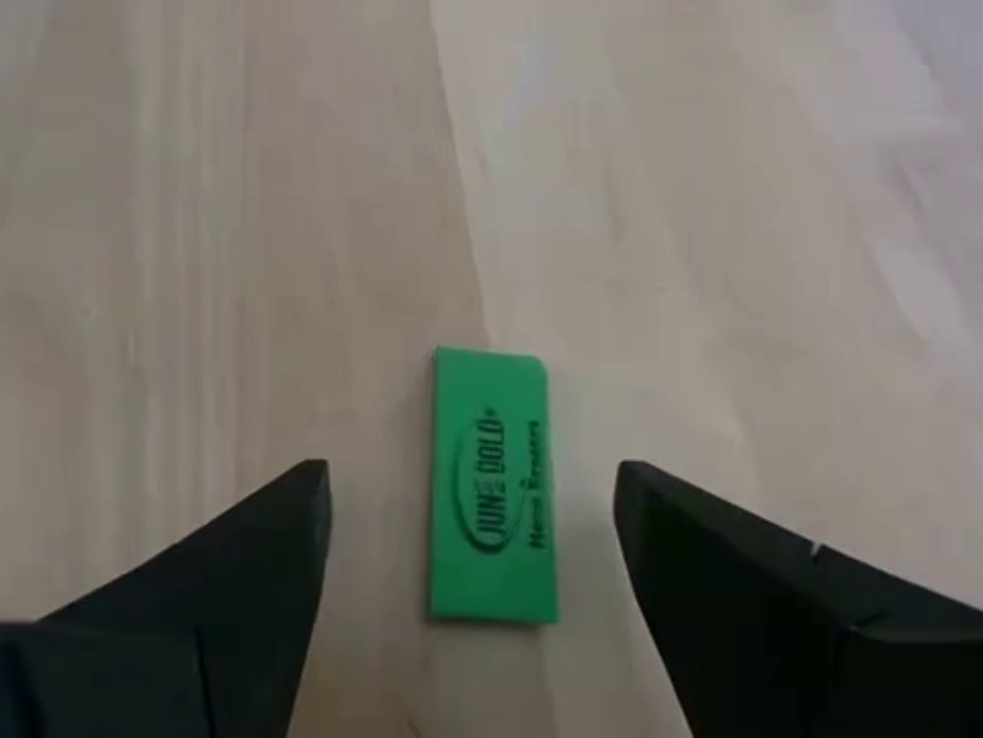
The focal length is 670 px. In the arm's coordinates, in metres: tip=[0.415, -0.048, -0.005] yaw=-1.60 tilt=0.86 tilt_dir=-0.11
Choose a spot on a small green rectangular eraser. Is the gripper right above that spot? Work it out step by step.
Small green rectangular eraser: pixel (492, 470)
Where the gripper would land: (470, 485)
Offset right in the picture ≈ 0.004 m
Offset up in the picture ≈ 0.003 m
Picture right, in the arm's axes = (cos(yaw), sin(yaw)) = (cos(-1.60), sin(-1.60)) = (-0.029, -1.000)
Picture up, in the arm's axes = (-sin(yaw), cos(yaw)) = (1.000, -0.029)
Move = offset right * picture right + offset up * picture up = 0.004 * (-0.029, -1.000) + 0.003 * (1.000, -0.029) = (0.003, -0.004) m
Target = tip + move = (0.415, -0.048) + (0.003, -0.004) = (0.418, -0.052) m
Distance to move = sqrt(0.003^2 + (-0.004)^2) = 0.005 m
Lined up (within 0.02 m)? 0.005 < 0.02, so yes
